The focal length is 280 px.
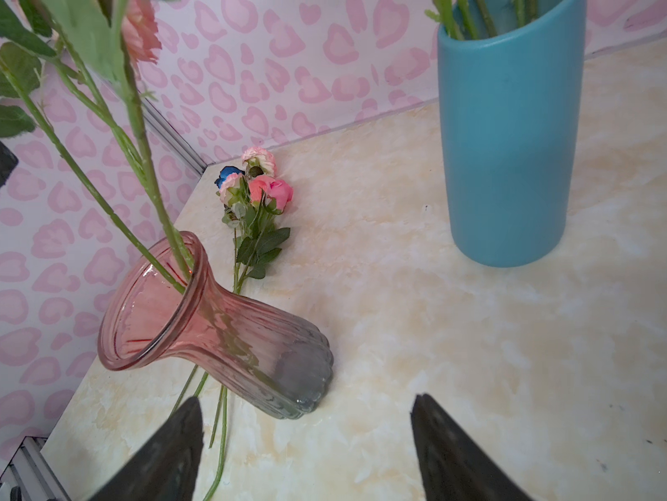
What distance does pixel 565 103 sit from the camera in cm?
18.7

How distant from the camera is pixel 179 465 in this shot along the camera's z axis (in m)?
0.073

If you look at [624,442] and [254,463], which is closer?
[624,442]

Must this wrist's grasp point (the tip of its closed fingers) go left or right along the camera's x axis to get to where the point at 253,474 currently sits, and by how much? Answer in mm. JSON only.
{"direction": "left", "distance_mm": 80}

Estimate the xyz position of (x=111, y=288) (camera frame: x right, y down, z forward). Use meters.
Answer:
(-0.566, 0.090, 0.658)

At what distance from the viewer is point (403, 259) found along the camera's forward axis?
1.202 feet

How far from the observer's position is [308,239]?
459 millimetres

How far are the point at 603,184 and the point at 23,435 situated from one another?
103.1cm

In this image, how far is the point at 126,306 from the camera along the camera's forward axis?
0.665 feet

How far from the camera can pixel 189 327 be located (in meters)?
0.172

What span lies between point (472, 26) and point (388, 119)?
34.6 cm

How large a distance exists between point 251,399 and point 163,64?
708mm

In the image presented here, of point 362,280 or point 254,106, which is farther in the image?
point 254,106

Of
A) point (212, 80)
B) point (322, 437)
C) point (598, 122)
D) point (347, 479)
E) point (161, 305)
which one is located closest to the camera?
point (161, 305)

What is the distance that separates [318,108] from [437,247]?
0.405m

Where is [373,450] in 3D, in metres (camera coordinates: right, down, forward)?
(0.037, 0.179, 0.273)

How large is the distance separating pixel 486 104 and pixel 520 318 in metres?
0.192

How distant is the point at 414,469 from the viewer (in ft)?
0.831

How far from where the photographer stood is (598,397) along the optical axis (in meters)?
0.234

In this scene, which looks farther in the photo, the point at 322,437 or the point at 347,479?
the point at 322,437

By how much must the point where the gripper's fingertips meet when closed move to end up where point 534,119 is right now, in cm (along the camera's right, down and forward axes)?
(13.3, -12.6, 9.3)

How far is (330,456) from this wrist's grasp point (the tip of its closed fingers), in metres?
0.239

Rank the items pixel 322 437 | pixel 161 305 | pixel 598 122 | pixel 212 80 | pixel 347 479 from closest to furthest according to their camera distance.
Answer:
pixel 161 305, pixel 347 479, pixel 322 437, pixel 598 122, pixel 212 80

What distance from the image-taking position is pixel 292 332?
0.277m

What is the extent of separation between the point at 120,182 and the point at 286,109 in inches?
18.36

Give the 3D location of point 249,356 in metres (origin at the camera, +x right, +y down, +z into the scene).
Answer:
(-0.073, 0.085, 0.234)

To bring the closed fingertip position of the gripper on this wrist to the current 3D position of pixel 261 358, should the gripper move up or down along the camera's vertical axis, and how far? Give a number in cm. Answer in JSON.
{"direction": "down", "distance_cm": 3.9}
